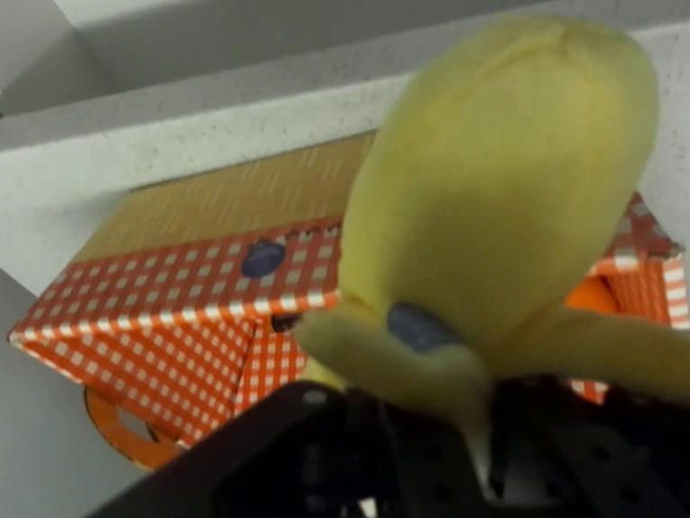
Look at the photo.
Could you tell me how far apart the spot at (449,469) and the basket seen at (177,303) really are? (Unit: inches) About 6.7 in.
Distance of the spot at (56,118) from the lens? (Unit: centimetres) About 33.6 cm.
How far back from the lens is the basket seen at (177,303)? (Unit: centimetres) About 24.5 cm.
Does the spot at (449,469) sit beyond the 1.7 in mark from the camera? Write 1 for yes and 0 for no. 1
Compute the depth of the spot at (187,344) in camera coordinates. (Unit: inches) About 14.7 in.
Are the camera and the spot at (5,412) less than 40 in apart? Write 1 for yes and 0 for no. 1
